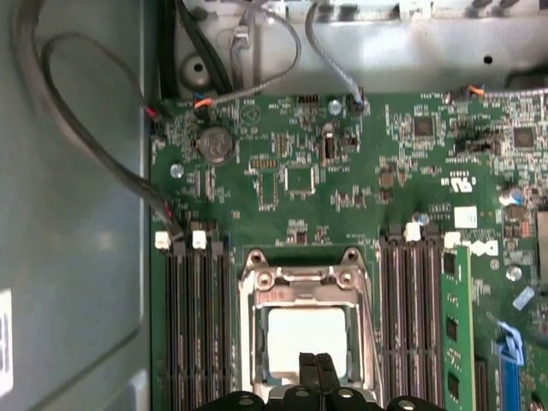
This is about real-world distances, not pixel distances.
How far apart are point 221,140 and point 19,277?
4.73 inches

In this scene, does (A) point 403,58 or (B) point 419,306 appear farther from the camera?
(A) point 403,58

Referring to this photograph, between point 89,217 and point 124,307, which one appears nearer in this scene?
point 89,217

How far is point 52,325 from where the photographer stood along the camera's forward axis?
11.9cm

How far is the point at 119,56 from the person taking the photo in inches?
6.75

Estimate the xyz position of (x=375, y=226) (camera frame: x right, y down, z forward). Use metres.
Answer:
(0.059, 0.010, 0.197)

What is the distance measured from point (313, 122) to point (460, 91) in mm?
83

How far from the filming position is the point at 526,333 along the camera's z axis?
0.633 ft

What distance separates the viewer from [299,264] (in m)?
0.197

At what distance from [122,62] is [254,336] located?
162mm

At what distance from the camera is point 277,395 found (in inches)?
4.48

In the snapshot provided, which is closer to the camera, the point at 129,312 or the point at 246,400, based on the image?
the point at 246,400

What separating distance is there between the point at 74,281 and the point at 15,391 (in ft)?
0.132

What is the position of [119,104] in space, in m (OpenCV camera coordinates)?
(-0.079, -0.053, 0.172)

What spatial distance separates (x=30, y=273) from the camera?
10.9 cm

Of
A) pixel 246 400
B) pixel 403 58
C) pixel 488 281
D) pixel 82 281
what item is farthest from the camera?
pixel 403 58

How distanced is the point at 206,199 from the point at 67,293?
0.091 m

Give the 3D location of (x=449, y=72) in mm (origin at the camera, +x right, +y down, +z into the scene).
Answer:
(111, -86, 213)

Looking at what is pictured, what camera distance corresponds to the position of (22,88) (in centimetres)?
10.7

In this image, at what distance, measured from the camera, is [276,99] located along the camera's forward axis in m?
0.203

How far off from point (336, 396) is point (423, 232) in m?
0.105

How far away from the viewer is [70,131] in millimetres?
111

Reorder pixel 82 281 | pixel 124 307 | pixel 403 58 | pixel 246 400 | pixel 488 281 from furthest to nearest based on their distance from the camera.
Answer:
pixel 403 58 > pixel 488 281 > pixel 124 307 > pixel 82 281 > pixel 246 400
